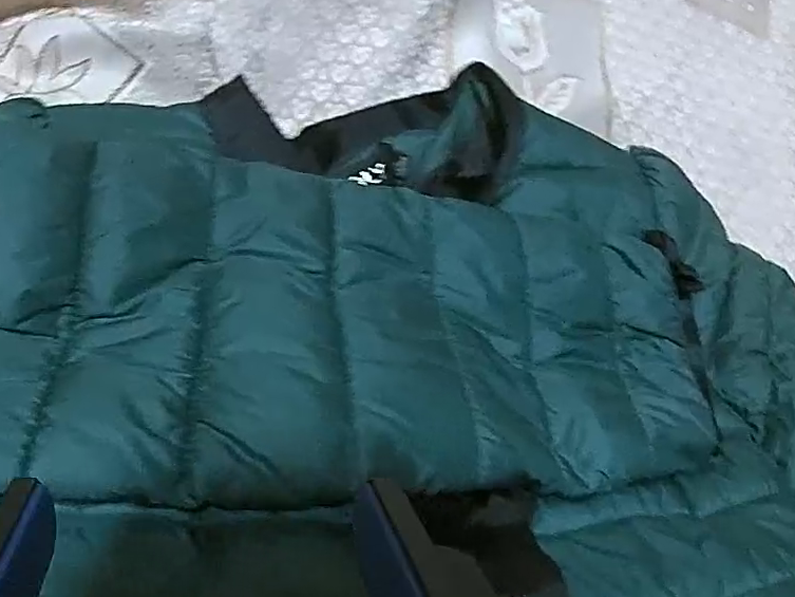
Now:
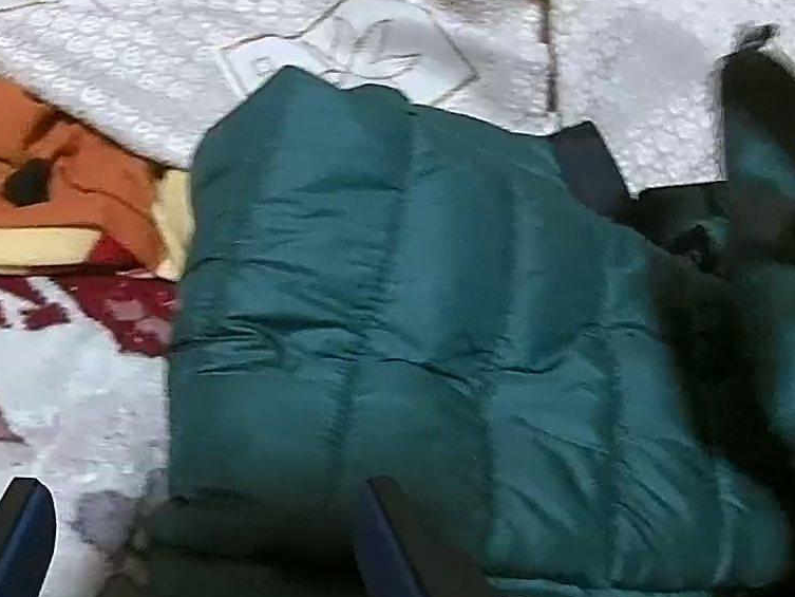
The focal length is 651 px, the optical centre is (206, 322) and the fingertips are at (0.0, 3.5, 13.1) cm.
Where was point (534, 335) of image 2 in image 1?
[114, 282]
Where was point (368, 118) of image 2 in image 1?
out of view
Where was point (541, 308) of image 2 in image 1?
[120, 256]
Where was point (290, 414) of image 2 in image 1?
out of view
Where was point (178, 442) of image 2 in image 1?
out of view
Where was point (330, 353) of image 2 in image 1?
out of view
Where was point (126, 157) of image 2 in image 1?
out of view
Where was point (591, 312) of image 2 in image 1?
[194, 248]
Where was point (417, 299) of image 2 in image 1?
out of view
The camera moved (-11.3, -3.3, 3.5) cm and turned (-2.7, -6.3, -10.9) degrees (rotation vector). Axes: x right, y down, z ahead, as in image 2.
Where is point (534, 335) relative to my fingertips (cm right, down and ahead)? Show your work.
Match in image 1: (114, 282)
Lens distortion: too large to triangulate
Estimated depth: about 19.8 cm
Right of the camera: about 11.0 cm
Down from the camera: about 0.4 cm
Offset = (right, down, depth) - fingertips = (11.0, 0.4, 19.8) - (0.0, 3.5, 13.1) = (11.0, -3.1, 6.7) cm
Would closing now pinch that exact spot? no
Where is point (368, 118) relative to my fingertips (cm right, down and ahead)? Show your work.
Match in image 1: out of view, so can't triangulate
Estimated depth: about 20.7 cm
Right of the camera: about 5.5 cm
Down from the camera: about -6.9 cm
Offset = (right, down, depth) - fingertips = (5.5, -6.9, 20.7) - (0.0, 3.5, 13.1) = (5.5, -10.4, 7.6) cm
Would closing now pinch that exact spot? no
